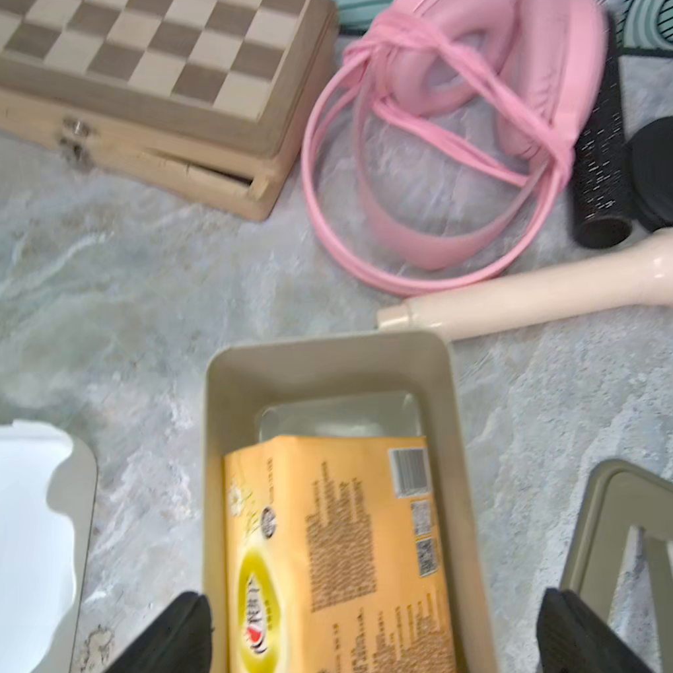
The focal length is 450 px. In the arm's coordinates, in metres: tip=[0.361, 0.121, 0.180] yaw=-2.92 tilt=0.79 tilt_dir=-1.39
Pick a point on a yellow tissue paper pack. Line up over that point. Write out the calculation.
Yellow tissue paper pack: at (341, 574)
Where the gripper would land: (360, 569)
Gap right in the image: about -0.007 m
Gap up in the image: about -0.001 m
Image right, in the arm's axes = (cos(yaw), sin(yaw)) = (cos(-2.92), sin(-2.92)) = (-0.976, -0.220)
Image up, in the arm's axes = (-sin(yaw), cos(yaw)) = (0.220, -0.976)
Move = gap right * image right + gap up * image up = -0.007 * (-0.976, -0.220) + (-0.001) * (0.220, -0.976) = (0.007, 0.003) m
Target = tip + move = (0.361, 0.121) + (0.007, 0.003) = (0.368, 0.124) m
Length of the move = sqrt(0.007^2 + 0.003^2) = 0.008 m
Lined up before the move (within 0.02 m)? 0.008 < 0.02, so yes
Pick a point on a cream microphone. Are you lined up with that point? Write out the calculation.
Cream microphone: at (559, 289)
Where the gripper would land: (360, 569)
Gap right in the image: about 0.129 m
Gap up in the image: about 0.155 m
Image right, in the arm's axes = (cos(yaw), sin(yaw)) = (cos(-2.92), sin(-2.92)) = (-0.976, -0.220)
Image up, in the arm's axes = (-sin(yaw), cos(yaw)) = (0.220, -0.976)
Move = gap right * image right + gap up * image up = 0.129 * (-0.976, -0.220) + 0.155 * (0.220, -0.976) = (-0.092, -0.180) m
Target = tip + move = (0.361, 0.121) + (-0.092, -0.180) = (0.269, -0.059) m
Length of the move = sqrt((-0.092)^2 + (-0.180)^2) = 0.202 m
Lined up (within 0.02 m)? 0.202 >= 0.02, so no
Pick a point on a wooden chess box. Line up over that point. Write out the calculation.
Wooden chess box: at (135, 61)
Where the gripper would land: (360, 569)
Gap right in the image: about -0.153 m
Gap up in the image: about 0.282 m
Image right, in the arm's axes = (cos(yaw), sin(yaw)) = (cos(-2.92), sin(-2.92)) = (-0.976, -0.220)
Image up, in the arm's axes = (-sin(yaw), cos(yaw)) = (0.220, -0.976)
Move = gap right * image right + gap up * image up = -0.153 * (-0.976, -0.220) + 0.282 * (0.220, -0.976) = (0.211, -0.242) m
Target = tip + move = (0.361, 0.121) + (0.211, -0.242) = (0.572, -0.121) m
Length of the move = sqrt(0.211^2 + (-0.242)^2) = 0.321 m
Lined up before the move (within 0.02 m)? 0.321 >= 0.02, so no
